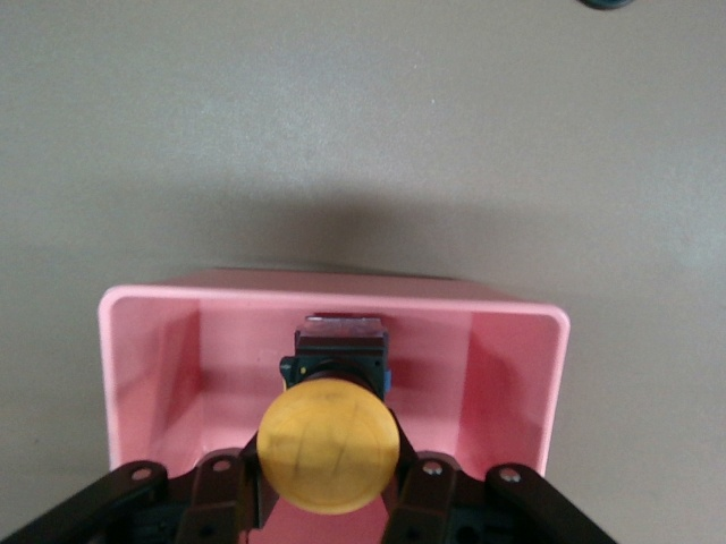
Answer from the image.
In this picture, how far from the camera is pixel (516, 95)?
approx. 19.5 cm
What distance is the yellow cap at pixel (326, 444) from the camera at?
approx. 12.0 cm
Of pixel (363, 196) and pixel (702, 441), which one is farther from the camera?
pixel (702, 441)
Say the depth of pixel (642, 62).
approx. 19.7 cm
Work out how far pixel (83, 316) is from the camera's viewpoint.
approx. 19.8 cm
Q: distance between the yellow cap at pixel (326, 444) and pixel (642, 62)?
approx. 21.2 cm
